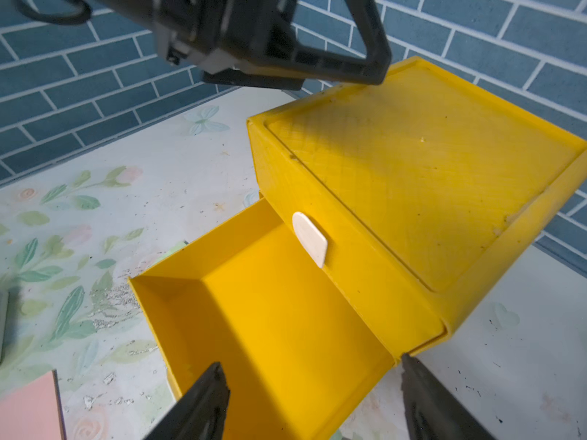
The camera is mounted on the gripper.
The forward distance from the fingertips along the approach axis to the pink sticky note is 8.7 cm.
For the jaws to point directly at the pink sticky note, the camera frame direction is down.
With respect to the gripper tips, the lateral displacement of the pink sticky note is 30.4 cm left.
